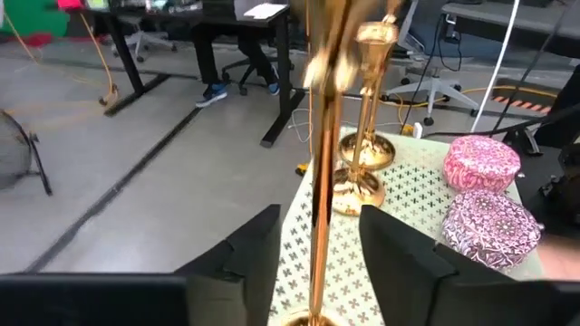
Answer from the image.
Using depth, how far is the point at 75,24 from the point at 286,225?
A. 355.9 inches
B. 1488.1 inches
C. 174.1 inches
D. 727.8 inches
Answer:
C
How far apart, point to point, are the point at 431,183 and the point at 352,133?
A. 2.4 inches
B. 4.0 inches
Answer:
B
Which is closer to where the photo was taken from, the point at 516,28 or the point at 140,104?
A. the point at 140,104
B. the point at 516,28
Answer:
B
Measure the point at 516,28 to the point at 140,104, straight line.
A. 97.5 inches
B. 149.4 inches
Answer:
A
